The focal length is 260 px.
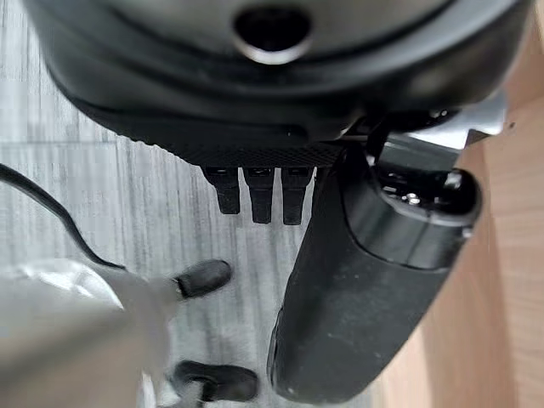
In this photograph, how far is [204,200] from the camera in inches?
22.70

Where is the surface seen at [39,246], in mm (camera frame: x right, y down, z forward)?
(-504, 66, 526)

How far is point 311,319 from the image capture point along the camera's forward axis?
0.237 feet

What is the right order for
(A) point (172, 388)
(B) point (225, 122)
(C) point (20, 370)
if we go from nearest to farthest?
(B) point (225, 122)
(C) point (20, 370)
(A) point (172, 388)

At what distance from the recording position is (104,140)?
1.833 feet

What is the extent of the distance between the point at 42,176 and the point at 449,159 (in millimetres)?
730

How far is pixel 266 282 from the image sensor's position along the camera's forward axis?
0.587m

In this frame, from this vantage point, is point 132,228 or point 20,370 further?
point 132,228

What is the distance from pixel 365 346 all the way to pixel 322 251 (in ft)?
0.097

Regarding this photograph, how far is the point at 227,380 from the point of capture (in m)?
0.522

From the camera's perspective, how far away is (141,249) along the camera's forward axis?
55.2cm

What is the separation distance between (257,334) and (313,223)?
1.888ft

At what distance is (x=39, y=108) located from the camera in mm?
546

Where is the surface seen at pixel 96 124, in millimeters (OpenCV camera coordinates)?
(-409, -194, 559)

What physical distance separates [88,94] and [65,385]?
0.172 meters

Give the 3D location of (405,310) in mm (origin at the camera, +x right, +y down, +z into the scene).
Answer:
(29, 23, 62)

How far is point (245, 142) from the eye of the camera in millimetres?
67

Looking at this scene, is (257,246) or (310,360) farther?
(257,246)

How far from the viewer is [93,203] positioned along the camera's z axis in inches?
21.50

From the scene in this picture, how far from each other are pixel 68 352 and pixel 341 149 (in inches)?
7.74

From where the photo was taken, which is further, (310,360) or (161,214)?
(161,214)

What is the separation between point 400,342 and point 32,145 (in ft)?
2.476

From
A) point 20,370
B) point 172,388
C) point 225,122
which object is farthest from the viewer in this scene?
point 172,388
